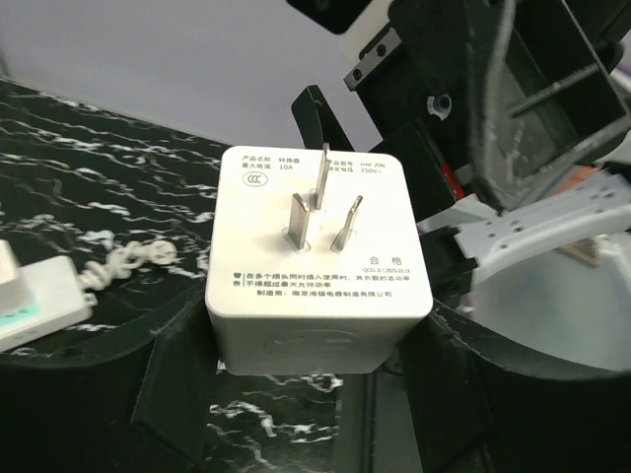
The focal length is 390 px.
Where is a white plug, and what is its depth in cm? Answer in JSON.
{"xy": [318, 283], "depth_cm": 10.1}
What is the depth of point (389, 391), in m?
0.476
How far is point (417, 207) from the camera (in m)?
0.216
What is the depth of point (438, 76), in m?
0.180
